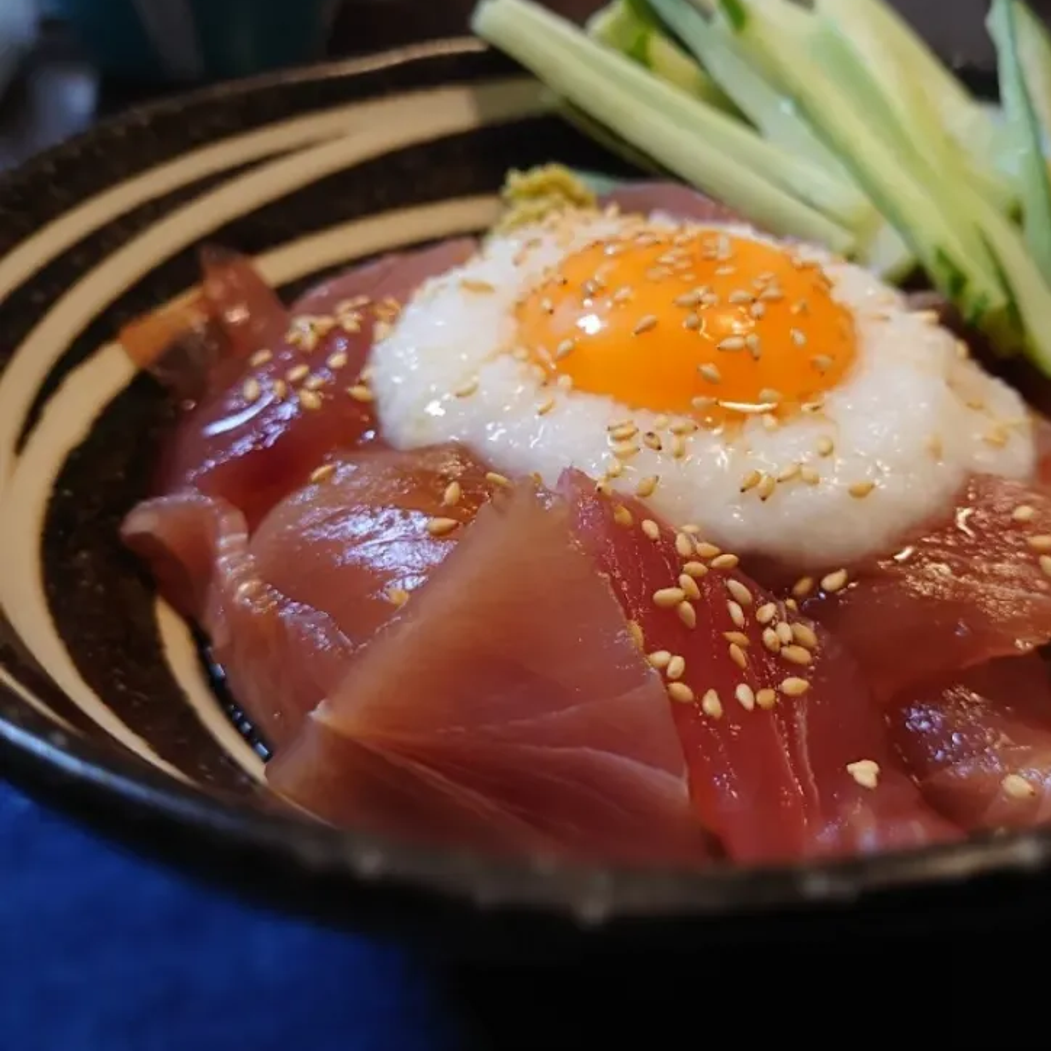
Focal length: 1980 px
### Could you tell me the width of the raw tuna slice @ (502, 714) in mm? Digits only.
34

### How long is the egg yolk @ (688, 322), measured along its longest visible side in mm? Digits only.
40

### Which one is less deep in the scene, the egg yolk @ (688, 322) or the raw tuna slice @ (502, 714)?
raw tuna slice

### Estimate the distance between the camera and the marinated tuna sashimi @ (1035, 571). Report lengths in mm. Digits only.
217

